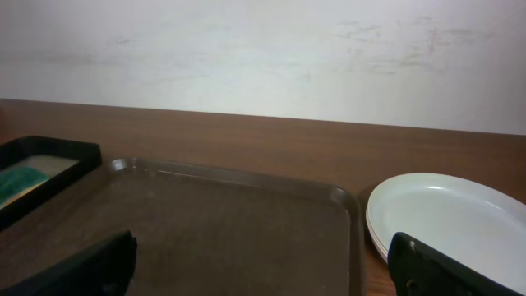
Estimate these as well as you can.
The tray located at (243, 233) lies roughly 238 millimeters from the fingertips.
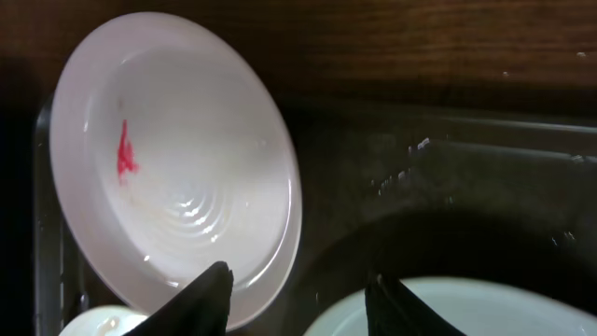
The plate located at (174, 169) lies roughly 138 millimeters from the fingertips.
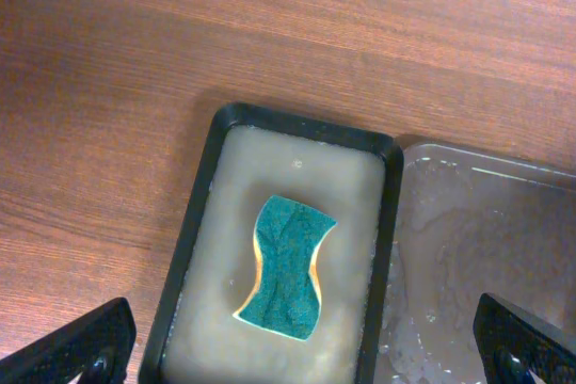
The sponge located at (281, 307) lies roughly 207 millimeters from the fingertips.
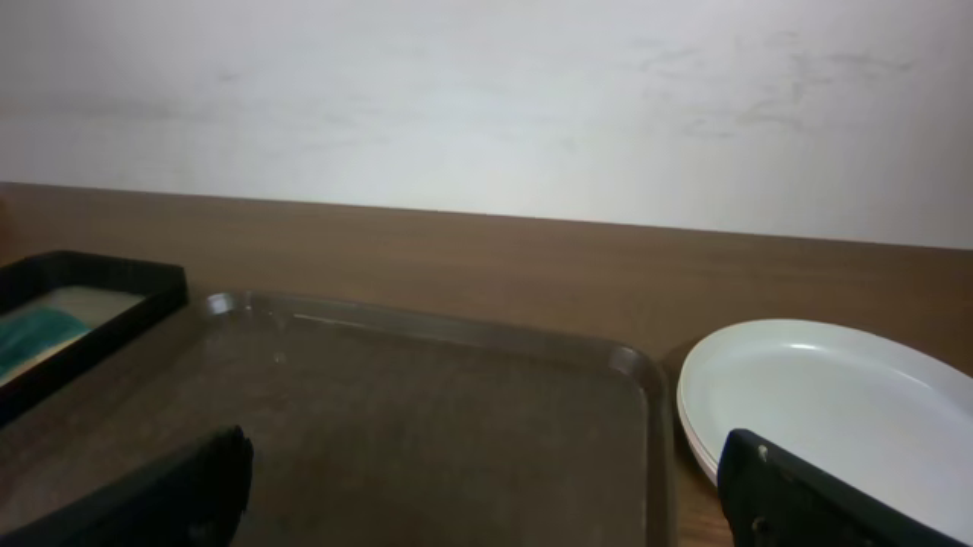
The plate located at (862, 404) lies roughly 353 millimeters from the fingertips.
